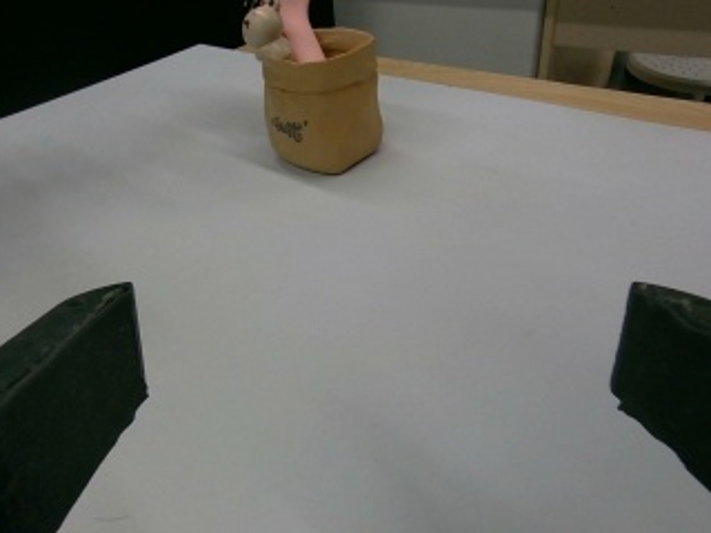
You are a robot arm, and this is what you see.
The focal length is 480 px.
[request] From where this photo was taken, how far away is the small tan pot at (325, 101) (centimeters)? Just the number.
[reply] 29.8
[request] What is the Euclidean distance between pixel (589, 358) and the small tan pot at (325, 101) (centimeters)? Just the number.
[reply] 20.6
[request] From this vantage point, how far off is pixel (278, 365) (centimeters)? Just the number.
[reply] 20.9
